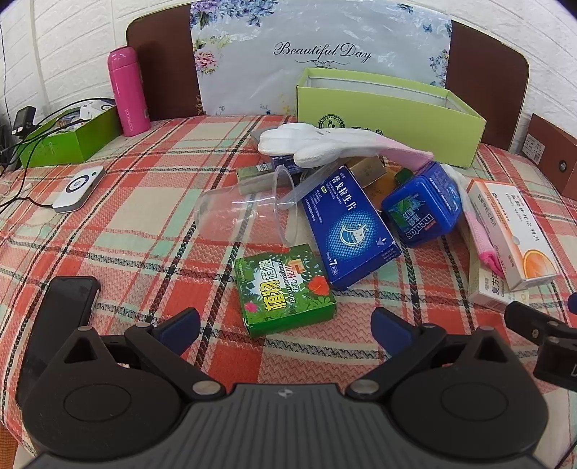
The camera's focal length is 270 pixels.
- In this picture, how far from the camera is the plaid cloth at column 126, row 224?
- The camera is 26.2 cm from the plaid cloth at column 126, row 224.
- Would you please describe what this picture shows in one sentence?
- Black robotic gripper parts are seen at the bottom of a view of a table with a plaid cloth, where small boxes and pieces of plastic are piled in front of a green bin, with a pink bottle and a black phone-like object off to the left.
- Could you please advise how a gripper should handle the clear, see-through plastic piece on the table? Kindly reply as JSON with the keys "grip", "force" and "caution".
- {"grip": "pinch it by an exposed edge", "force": "light", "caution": "it is transparent and looks thin, so approach slowly and avoid crushing it"}
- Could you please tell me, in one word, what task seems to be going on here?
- Sorting
